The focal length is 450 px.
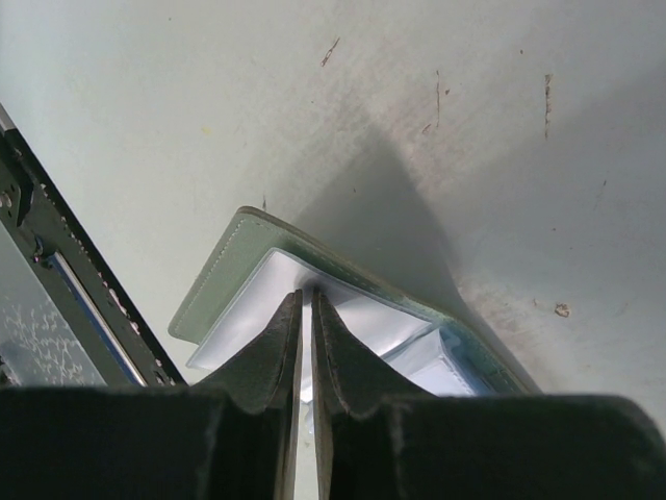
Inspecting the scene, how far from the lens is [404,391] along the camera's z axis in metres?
0.074

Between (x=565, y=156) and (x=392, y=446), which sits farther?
(x=565, y=156)

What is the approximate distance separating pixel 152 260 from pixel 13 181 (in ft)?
0.521

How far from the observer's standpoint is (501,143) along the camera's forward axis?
12.3 centimetres

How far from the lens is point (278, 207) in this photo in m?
0.184

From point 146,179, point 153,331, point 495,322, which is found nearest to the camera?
point 495,322

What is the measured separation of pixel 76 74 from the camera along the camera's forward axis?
23.6cm

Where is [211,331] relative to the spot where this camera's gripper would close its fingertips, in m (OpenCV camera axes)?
(-0.036, 0.014, 0.016)

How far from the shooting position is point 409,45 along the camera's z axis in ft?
0.418

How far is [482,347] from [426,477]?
12.7 cm

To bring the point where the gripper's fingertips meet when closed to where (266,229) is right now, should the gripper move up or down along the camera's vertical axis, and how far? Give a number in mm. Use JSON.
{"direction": "up", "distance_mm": 23}

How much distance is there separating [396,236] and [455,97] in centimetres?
4.9

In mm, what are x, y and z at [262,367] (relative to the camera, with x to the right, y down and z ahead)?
(-13, 22, 85)

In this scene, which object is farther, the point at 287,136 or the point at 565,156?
the point at 287,136

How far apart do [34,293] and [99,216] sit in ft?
0.687

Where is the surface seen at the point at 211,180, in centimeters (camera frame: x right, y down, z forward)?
(-5.5, -3.2, 20.2)

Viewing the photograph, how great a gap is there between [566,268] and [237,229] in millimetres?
94

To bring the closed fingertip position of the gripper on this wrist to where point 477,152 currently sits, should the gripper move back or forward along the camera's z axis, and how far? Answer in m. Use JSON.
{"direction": "back", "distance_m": 0.021}

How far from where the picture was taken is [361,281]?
0.139 meters

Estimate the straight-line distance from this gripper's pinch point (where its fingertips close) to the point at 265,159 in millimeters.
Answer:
62

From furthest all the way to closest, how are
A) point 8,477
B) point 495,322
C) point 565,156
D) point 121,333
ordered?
1. point 121,333
2. point 495,322
3. point 565,156
4. point 8,477

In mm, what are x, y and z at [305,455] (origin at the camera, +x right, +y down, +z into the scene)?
(-15, 112, 243)

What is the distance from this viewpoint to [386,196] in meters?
0.151

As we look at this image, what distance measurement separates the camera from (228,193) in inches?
7.82

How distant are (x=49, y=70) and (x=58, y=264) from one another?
169 millimetres

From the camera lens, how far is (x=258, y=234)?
133 mm

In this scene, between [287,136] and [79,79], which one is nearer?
[287,136]
